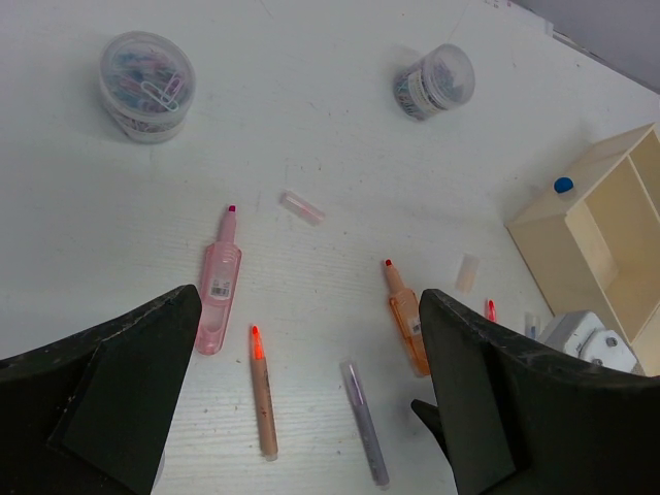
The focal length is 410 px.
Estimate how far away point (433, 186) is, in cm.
42.4
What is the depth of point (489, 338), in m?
0.094
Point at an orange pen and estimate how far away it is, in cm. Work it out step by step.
Location: (404, 304)
Endpoints: (394, 268), (421, 376)
Size in pixels = √((421 − 394)² + (376 − 268)²) = 111 px
Actual size ≈ 10.9 cm
Distance from the camera = focal length × actual size / size in pixels = 410 × 10.9 / 111 = 40.3 cm
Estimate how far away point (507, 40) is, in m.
0.500
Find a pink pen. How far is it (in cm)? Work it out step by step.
Location: (223, 253)
Endpoints: (208, 353), (230, 207)
Size in pixels = √((230 − 208)² + (353 − 207)²) = 148 px
Actual size ≈ 11.5 cm
Distance from the camera = focal length × actual size / size in pixels = 410 × 11.5 / 148 = 31.9 cm
